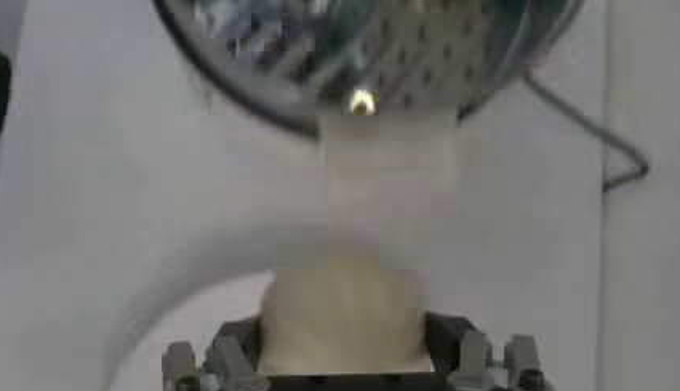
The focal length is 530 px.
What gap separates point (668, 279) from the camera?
47.8 centimetres

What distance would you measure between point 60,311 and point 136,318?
0.065 meters

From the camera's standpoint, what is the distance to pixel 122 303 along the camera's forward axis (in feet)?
1.532

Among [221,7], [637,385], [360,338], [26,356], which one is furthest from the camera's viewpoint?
[637,385]

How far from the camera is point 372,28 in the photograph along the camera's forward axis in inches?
14.91

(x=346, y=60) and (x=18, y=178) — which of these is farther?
(x=18, y=178)

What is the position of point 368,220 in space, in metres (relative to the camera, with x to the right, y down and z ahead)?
(0.028, 0.024, 0.515)

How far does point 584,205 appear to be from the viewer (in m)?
0.549

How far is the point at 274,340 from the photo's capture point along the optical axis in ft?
0.723

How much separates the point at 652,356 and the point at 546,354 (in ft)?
0.301

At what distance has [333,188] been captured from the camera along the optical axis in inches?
20.24

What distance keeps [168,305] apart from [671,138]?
19.14 inches

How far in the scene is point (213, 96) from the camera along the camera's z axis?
1.666ft

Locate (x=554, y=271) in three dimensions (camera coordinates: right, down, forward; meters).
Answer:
(0.216, 0.077, 0.534)

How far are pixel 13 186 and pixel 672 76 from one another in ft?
2.009

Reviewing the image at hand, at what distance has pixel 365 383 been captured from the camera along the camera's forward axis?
0.555 feet

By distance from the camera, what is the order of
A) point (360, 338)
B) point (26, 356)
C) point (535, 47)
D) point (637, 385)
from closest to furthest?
point (360, 338) → point (535, 47) → point (26, 356) → point (637, 385)

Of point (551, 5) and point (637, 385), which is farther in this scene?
point (637, 385)

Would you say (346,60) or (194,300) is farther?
(194,300)

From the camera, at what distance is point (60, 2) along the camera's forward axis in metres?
0.496

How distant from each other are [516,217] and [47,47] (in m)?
0.478

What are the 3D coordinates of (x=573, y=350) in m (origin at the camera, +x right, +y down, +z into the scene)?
(0.233, 0.154, 0.525)

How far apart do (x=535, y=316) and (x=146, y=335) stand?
1.218 ft
